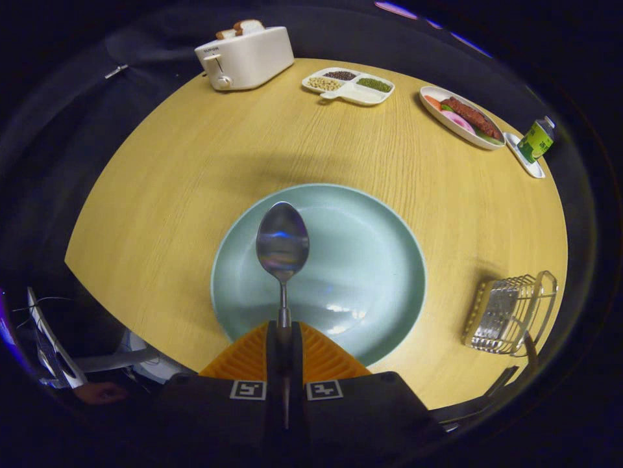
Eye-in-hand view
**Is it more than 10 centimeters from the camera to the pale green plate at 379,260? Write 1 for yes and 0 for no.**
1

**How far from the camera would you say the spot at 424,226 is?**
22.6 centimeters

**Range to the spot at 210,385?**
5.5 centimeters

